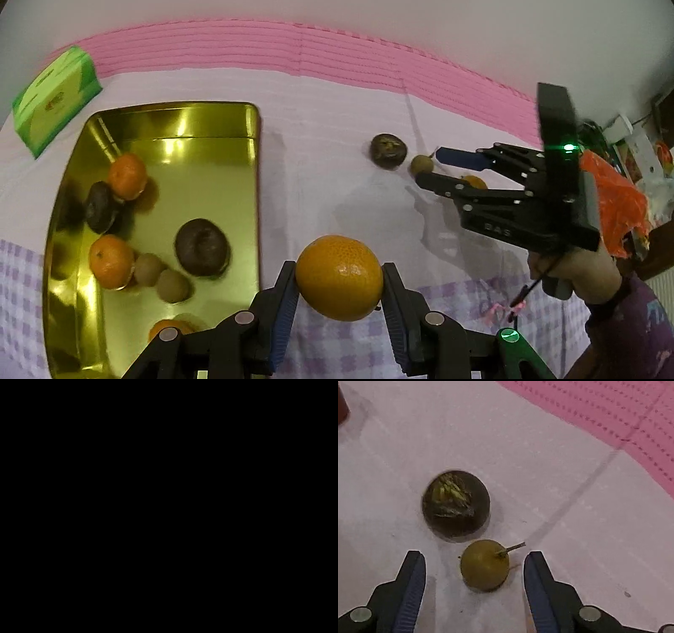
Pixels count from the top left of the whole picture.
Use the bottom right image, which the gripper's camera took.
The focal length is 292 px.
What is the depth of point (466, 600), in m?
0.135
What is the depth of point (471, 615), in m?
0.130
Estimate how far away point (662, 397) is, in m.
0.225
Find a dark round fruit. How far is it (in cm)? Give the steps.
Position in the image: (456, 510)
Edge pixels: (422, 512), (488, 495)
Span in the image = √((488 − 422)² + (512 − 495)²) = 68 px
Real span ≈ 3.6 cm
Distance from the camera = focal length × real span / span in the image = 292 × 3.6 / 68 = 15.5 cm
